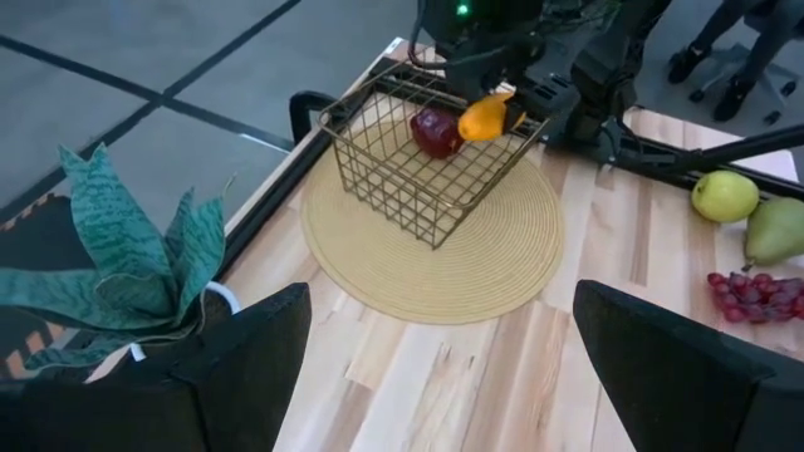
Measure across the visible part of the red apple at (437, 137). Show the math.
Actual size ≈ 8.0 cm
Endpoints: (430, 105), (442, 156)
Size in the image = √((442 - 430)² + (156 - 105)²) = 52 px
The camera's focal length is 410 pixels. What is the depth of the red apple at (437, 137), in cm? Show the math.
Distance = focal length · actual size / size in the image = 410 · 8.0 / 52 = 63.1 cm
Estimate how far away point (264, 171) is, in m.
1.832
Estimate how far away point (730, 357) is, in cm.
6.4
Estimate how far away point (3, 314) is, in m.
1.285
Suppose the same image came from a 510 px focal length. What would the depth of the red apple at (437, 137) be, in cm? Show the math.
Distance = focal length · actual size / size in the image = 510 · 8.0 / 52 = 78.5 cm
